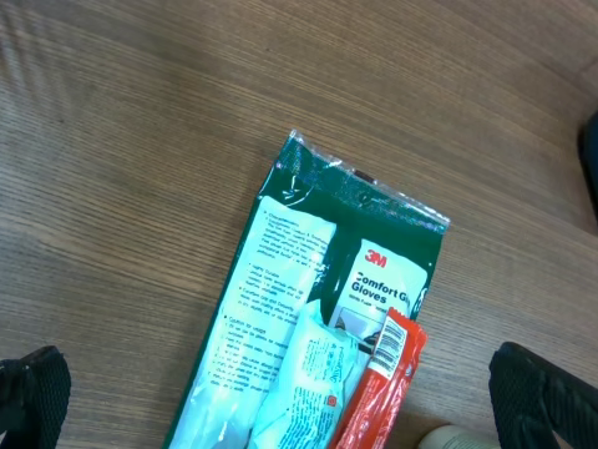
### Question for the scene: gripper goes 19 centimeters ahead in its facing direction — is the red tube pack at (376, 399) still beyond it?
No.

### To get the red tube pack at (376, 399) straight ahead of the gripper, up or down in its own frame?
Down.

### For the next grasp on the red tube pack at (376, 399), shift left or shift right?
right

